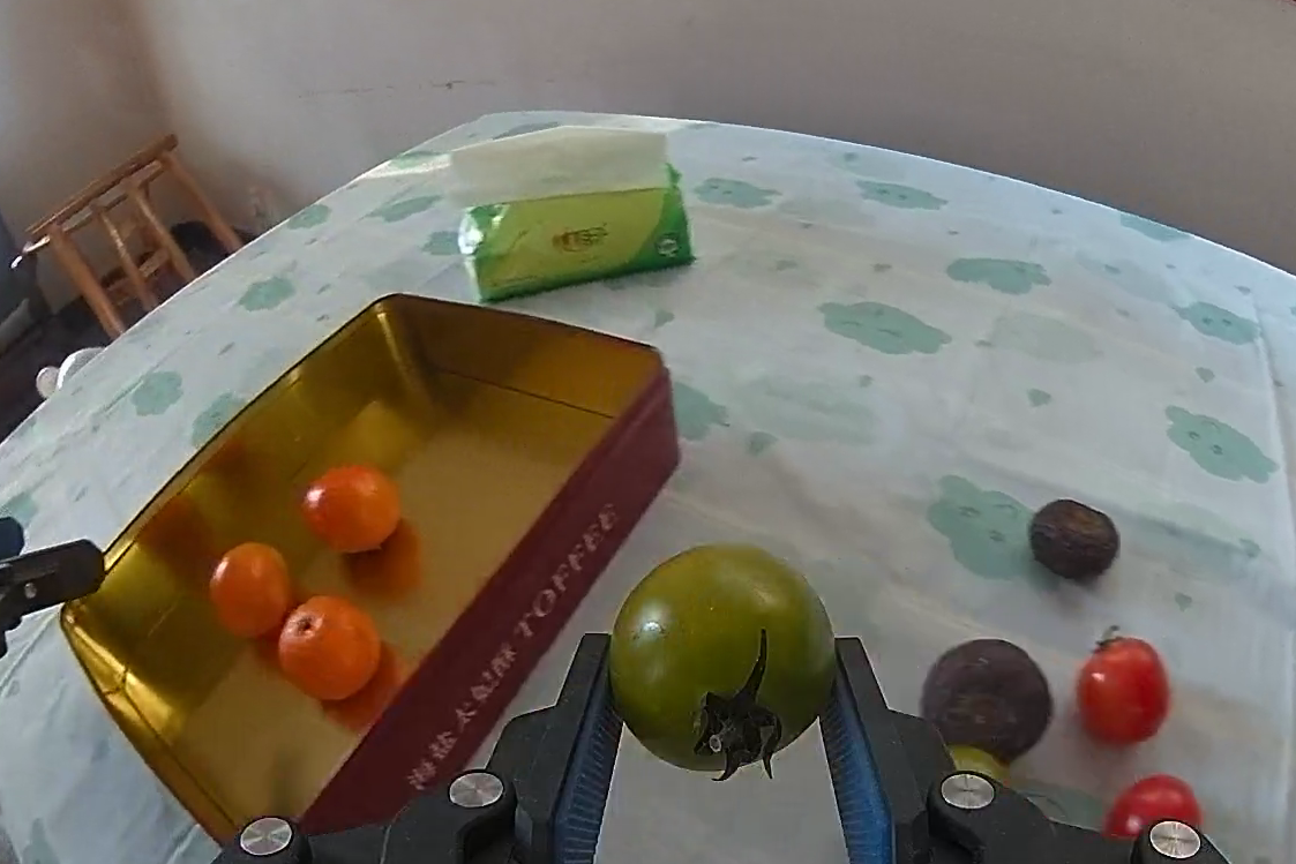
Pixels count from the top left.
If the photo were cut vertically halfway between the dark wrinkled fruit near [987, 697] and the green tomato near [724, 645], would the dark wrinkled fruit near [987, 697] be on the left or right piece?
Right.

Someone told to hand over the right one of the green tomato near [724, 645] and the red tomato near [1121, 686], as seen in this photo, gives the green tomato near [724, 645]. Was that wrong?
Yes.

With depth measured from the camera, does `depth(the red tomato near [1121, 686]) < depth(the green tomato near [724, 645])` hold?
No.

First claim: the green tomato near [724, 645] is not nearer the camera than the red tomato near [1121, 686]. Second claim: the red tomato near [1121, 686] is not nearer the camera than the green tomato near [724, 645]. Which is accurate, the first claim or the second claim?
The second claim.

